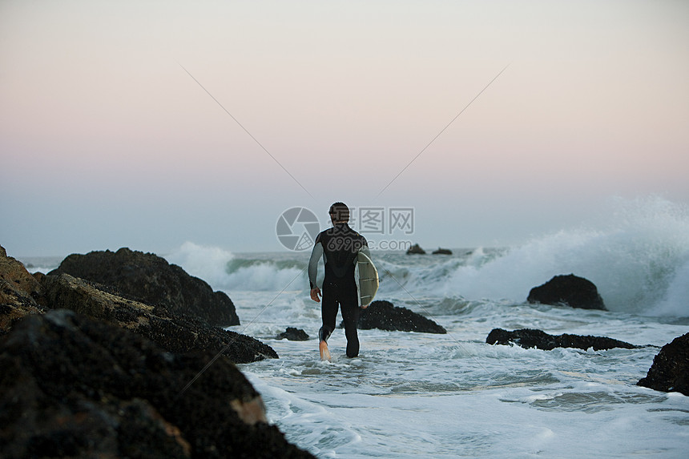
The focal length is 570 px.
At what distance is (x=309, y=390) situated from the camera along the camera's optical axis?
6.09 m

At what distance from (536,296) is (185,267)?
25.4 meters

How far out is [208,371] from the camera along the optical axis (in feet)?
8.47

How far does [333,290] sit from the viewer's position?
858 centimetres

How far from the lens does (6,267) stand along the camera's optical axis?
7324mm

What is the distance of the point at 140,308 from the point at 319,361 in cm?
254

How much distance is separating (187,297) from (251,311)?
19.4 ft

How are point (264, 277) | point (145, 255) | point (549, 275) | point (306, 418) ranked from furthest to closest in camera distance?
1. point (264, 277)
2. point (549, 275)
3. point (145, 255)
4. point (306, 418)

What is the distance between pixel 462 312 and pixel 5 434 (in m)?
15.7

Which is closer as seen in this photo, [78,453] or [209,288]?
[78,453]

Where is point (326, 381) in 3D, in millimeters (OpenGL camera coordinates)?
(-212, -1790, -6664)

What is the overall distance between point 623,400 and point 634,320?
1009 centimetres

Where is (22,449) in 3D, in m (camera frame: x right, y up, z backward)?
(-1.09, -0.75, -1.92)

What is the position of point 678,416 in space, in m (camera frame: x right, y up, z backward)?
(2.89, -1.63, -4.91)

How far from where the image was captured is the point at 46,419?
2010 mm

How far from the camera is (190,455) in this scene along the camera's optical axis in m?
2.21

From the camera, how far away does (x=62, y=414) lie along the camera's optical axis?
2.04 meters

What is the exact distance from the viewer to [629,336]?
11414mm

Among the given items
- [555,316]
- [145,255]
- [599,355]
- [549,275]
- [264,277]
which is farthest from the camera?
[264,277]

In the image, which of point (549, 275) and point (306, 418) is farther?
point (549, 275)

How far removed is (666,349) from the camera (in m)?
6.29

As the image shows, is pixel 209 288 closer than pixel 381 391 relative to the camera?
No

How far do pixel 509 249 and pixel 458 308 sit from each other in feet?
35.8
